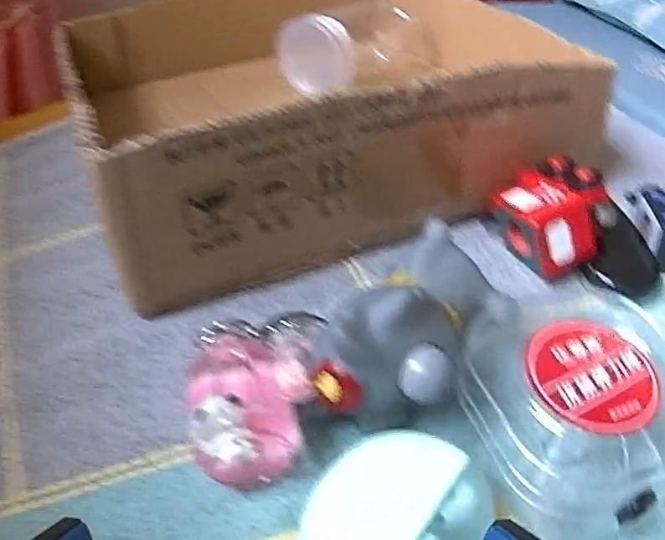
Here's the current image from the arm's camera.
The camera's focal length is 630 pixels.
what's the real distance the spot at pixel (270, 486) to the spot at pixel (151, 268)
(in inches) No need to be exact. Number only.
4
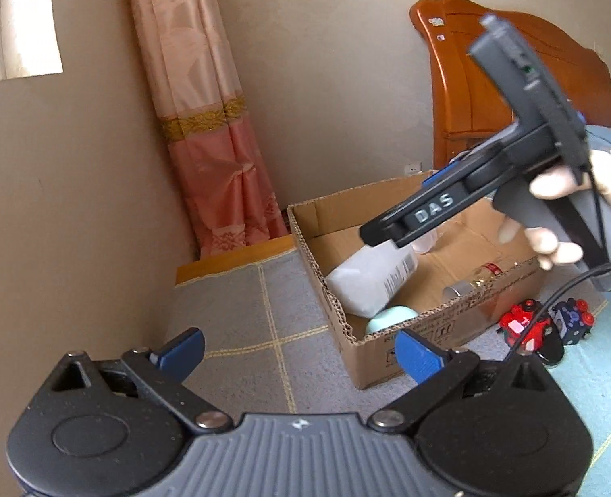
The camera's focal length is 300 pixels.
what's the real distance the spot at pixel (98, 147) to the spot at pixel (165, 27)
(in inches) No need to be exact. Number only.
14
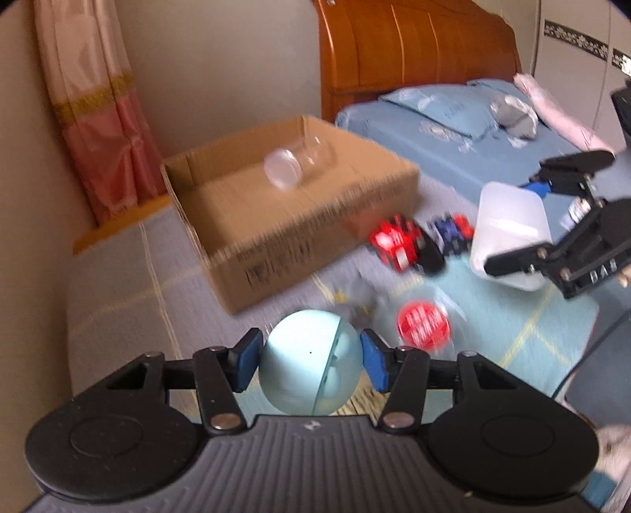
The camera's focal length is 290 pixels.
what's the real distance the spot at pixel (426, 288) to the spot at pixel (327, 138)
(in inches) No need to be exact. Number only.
11
